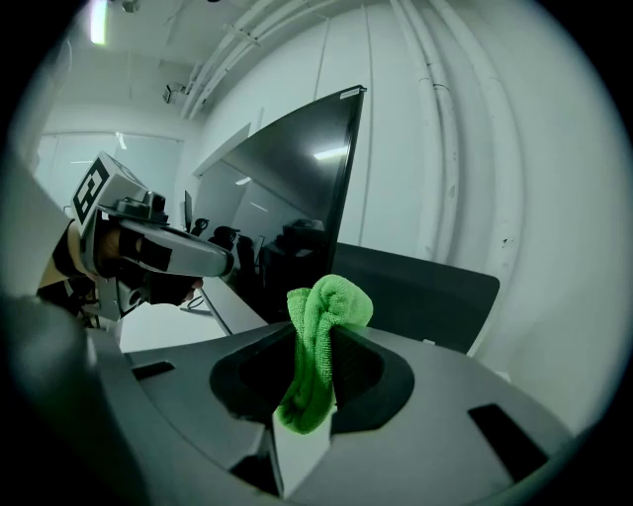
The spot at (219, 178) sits 0.307m from the camera.
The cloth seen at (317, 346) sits 0.087m from the camera.
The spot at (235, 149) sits 0.261m from the camera.
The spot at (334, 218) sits 0.125m from the camera.
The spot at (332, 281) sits 0.096m from the camera.
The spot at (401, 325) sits 0.346m from the camera.
